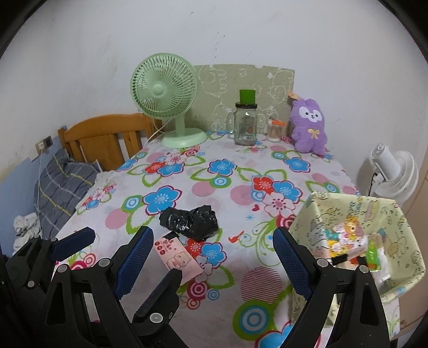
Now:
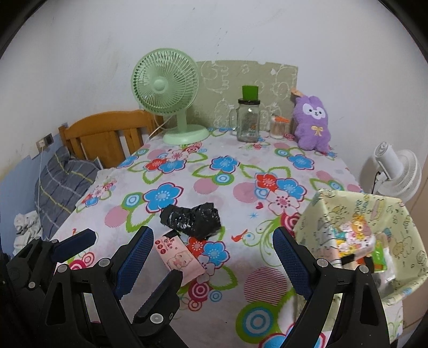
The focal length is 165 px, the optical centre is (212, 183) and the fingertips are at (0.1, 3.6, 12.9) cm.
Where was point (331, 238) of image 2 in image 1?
[322, 239]
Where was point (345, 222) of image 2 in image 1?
[338, 223]
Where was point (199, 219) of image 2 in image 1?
[197, 221]
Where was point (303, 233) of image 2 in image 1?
[297, 234]
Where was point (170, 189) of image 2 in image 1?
[169, 192]
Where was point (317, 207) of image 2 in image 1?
[310, 209]
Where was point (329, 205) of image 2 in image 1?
[322, 207]
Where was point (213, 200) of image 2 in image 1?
[210, 203]
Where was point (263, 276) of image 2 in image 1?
[259, 276]
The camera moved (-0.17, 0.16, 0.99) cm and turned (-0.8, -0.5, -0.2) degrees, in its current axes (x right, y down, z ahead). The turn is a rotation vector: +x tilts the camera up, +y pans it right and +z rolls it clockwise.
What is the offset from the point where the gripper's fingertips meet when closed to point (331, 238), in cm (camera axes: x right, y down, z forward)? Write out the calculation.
Match in image 1: (322, 239)
Lens distortion: too large to triangulate
Estimated depth ≈ 11.6 cm
Right of the camera ≈ 10.8 cm
Down from the camera ≈ 5.0 cm
From the fingertips = (right, down, depth) - fingertips = (10.8, 5.0, 11.6) - (0.1, 3.6, 12.9) = (10.7, 1.4, -1.3) cm
Between the fingers? no
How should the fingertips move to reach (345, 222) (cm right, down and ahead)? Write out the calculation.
Match in image 1: (338, 223)
Lens distortion: too large to triangulate
Estimated depth ≈ 17.8 cm
Right of the camera ≈ 19.3 cm
Down from the camera ≈ 5.6 cm
From the fingertips = (right, down, depth) - fingertips = (19.3, 5.6, 17.8) - (0.1, 3.6, 12.9) = (19.2, 2.0, 4.9) cm
Between the fingers? no
